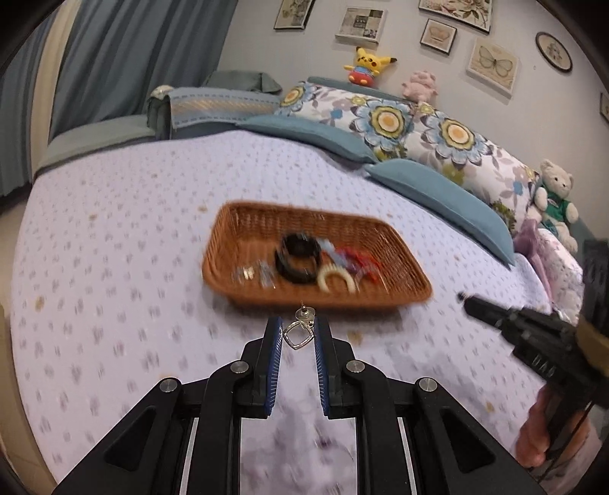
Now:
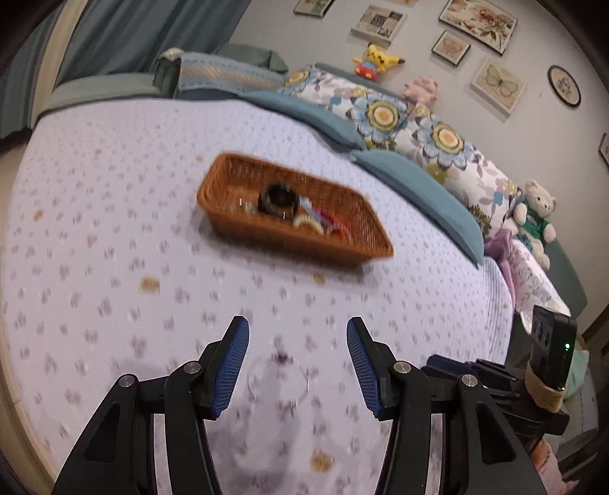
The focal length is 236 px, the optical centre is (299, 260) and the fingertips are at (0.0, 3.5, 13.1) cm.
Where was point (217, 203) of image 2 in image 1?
[228, 275]
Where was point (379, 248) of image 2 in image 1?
[416, 287]
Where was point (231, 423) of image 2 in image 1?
out of view
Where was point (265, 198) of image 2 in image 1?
[282, 250]
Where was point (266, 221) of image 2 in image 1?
[287, 293]
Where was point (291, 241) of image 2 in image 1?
[319, 306]
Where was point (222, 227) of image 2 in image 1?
[239, 301]
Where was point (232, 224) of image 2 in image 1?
[249, 300]
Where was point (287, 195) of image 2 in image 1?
[306, 245]
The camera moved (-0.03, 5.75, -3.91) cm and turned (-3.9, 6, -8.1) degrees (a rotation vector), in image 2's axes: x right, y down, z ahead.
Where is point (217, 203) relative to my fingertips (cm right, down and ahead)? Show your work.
Same point in image 1: (228, 275)
Lens distortion: too large to triangulate
Estimated depth: about 31.1 cm
Right of the camera: about -11.6 cm
Down from the camera: about -8.0 cm
Offset = (right, down, depth) - fingertips = (-11.6, -8.0, 31.1) - (0.0, 3.5, 13.1) = (-11.6, -11.5, 18.0) cm
Would the fingertips close on that exact spot? no
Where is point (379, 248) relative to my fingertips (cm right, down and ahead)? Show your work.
Same point in image 1: (416, 287)
Lens distortion: too large to triangulate
Estimated depth: about 36.0 cm
Right of the camera: about 12.8 cm
Down from the camera: about -2.0 cm
Offset = (right, down, depth) - fingertips = (12.8, -2.0, 36.0) - (0.0, 3.5, 13.1) = (12.8, -5.5, 22.9) cm
Would the fingertips close on that exact spot? no
